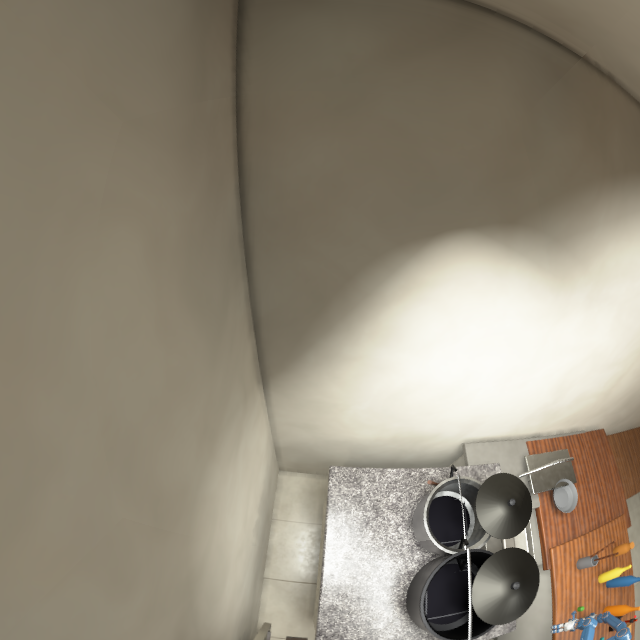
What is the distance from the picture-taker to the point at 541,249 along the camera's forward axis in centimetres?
78.8

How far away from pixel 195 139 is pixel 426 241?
69.3 cm

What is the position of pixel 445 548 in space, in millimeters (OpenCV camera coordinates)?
(641, 1167, 1073)

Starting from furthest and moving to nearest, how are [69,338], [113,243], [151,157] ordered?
[151,157]
[113,243]
[69,338]

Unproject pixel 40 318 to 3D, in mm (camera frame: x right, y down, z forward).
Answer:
(-278, -1, 196)

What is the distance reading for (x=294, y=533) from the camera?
2001 mm

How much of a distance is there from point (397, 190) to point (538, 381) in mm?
1347

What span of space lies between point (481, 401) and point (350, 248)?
1197mm

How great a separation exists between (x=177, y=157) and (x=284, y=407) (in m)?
1.395

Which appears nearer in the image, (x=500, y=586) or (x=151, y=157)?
(x=151, y=157)

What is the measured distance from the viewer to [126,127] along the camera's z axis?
0.264 metres

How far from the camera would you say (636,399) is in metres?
1.482

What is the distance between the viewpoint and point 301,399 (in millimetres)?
1498

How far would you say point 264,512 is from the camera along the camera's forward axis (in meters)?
1.688

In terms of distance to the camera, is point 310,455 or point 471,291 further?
point 310,455

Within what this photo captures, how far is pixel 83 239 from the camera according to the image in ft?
0.810

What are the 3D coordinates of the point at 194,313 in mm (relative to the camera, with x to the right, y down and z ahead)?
(-271, -14, 592)

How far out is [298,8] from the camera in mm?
408

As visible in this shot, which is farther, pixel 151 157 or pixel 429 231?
pixel 429 231

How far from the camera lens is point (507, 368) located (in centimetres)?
122.4

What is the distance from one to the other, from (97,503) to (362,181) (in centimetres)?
88.9

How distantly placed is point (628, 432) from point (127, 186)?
14.141 feet

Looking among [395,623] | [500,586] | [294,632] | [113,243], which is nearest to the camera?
[113,243]
